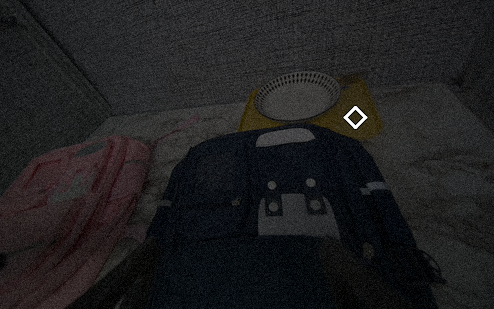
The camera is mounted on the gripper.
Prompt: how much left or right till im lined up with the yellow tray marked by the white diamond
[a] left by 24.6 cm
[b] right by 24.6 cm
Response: b

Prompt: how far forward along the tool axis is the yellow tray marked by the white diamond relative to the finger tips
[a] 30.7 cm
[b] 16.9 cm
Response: a

